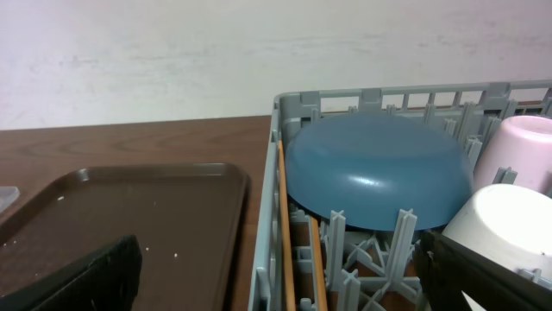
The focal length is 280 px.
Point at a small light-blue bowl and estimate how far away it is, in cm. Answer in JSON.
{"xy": [374, 164], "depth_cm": 24.2}
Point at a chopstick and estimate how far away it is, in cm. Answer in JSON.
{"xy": [285, 212], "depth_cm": 26.1}
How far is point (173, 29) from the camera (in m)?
0.537
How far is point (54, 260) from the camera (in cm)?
30.8
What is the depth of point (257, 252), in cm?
17.8
